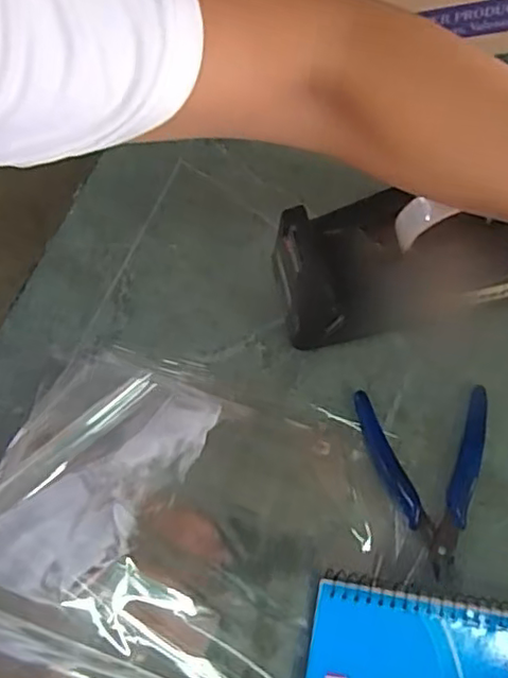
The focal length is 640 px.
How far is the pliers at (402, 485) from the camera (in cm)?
41.5
